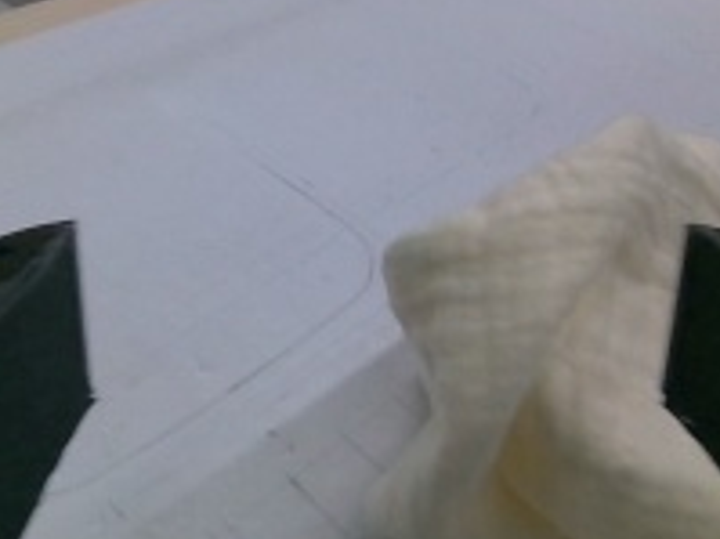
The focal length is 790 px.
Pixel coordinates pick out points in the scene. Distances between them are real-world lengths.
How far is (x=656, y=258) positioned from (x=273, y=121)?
0.20 meters

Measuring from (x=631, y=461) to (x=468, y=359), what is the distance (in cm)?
3.1

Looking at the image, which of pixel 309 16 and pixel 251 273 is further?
pixel 309 16

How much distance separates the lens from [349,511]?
0.652 ft

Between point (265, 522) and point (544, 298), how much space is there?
96 millimetres

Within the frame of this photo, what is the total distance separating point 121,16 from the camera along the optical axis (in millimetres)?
386

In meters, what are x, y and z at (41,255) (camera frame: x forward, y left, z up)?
(0.086, 0.036, 0.002)

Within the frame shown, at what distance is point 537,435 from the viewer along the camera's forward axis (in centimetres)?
14.4

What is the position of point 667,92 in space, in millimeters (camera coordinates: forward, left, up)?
(369, -141, 82)

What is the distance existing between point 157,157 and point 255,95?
60 millimetres

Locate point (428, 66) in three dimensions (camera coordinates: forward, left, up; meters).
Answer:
(0.369, -0.032, 0.096)

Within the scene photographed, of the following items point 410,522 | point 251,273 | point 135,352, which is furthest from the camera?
point 251,273

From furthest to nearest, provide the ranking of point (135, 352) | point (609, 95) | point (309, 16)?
point (309, 16), point (609, 95), point (135, 352)

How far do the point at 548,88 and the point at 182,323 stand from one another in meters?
0.21

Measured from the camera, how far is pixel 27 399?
8.0cm

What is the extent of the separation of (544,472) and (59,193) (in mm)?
206

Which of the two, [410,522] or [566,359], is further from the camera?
[410,522]

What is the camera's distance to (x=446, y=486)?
147mm

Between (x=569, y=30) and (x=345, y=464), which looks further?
(x=569, y=30)

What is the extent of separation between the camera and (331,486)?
20.3cm

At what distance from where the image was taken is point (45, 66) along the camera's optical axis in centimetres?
34.5

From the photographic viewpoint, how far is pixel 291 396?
22.3 centimetres

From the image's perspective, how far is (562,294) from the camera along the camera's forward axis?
0.14 m
